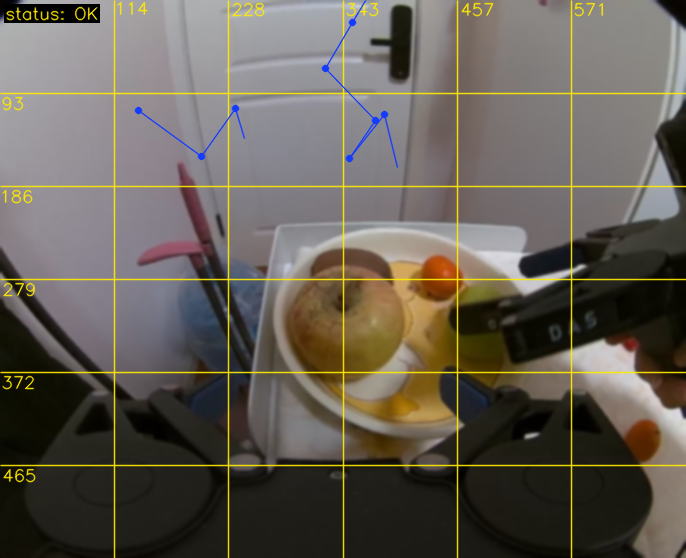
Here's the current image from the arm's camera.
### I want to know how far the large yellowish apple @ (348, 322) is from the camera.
18.3cm

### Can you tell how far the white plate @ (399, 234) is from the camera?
30.1cm

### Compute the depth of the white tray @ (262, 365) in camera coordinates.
19.7cm

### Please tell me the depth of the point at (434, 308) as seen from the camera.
27.0cm

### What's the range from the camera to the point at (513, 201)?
76.5cm

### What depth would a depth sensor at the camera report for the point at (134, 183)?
70.0cm

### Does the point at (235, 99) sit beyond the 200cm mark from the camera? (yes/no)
no

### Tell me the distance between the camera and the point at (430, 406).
20.5cm

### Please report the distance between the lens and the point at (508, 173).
75.9cm

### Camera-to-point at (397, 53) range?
80.7cm

